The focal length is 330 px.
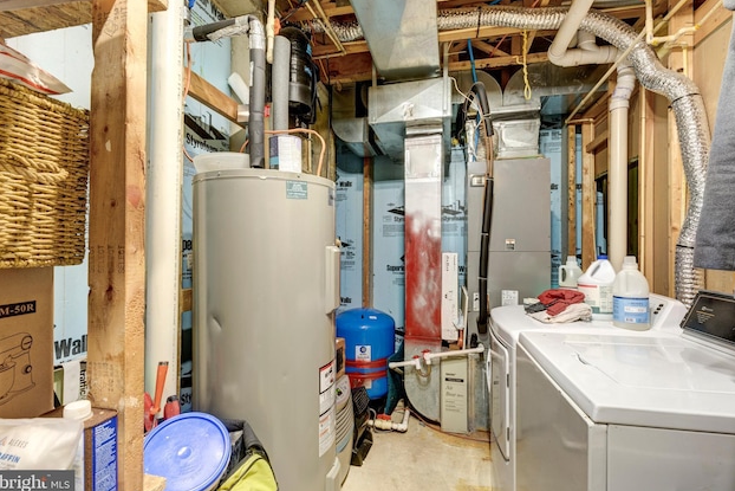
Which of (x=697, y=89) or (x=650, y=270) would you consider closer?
(x=697, y=89)

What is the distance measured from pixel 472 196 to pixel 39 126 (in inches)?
94.3

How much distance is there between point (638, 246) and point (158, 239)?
2706mm

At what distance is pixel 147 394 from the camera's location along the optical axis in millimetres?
1220

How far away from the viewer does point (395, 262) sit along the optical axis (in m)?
3.37

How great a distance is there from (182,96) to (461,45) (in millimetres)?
2191

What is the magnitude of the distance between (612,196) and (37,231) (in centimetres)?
269

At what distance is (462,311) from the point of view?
2.67 m

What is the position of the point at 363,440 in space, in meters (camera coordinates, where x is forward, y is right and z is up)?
(2.22, -0.03, -1.31)

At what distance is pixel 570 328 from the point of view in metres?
1.32

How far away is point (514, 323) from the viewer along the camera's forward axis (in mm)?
1475

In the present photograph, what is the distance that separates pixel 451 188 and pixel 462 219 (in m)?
0.32

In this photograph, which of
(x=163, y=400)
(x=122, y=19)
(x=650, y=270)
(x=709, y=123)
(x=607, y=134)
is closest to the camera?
(x=122, y=19)

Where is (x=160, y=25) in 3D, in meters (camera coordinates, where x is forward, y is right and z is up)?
(1.27, -0.79, 0.84)

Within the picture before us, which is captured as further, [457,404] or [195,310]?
[457,404]

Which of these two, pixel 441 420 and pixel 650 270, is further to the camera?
pixel 441 420

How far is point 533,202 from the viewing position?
7.99 ft

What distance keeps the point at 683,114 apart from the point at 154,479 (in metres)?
2.46

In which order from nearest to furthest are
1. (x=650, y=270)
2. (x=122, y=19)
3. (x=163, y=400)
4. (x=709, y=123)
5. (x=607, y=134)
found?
(x=122, y=19), (x=163, y=400), (x=709, y=123), (x=650, y=270), (x=607, y=134)

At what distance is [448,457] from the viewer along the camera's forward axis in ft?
7.12

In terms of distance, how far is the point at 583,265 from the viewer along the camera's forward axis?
2.82 metres

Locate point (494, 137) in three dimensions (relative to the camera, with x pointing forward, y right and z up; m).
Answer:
(2.84, 1.10, 0.93)

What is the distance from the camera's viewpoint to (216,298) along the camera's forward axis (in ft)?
4.22
